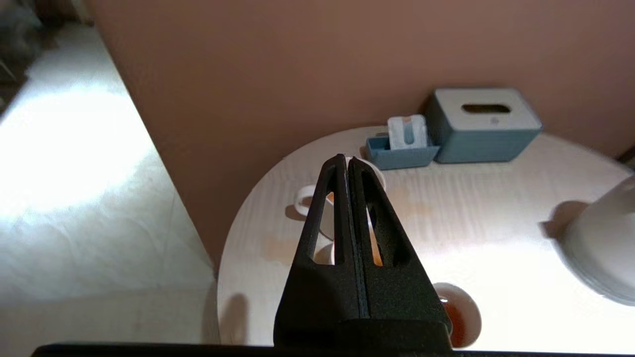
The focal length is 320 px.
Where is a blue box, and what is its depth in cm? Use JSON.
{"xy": [483, 122], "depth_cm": 55.5}
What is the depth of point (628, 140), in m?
0.817
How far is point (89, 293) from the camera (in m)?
1.168
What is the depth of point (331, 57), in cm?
53.8
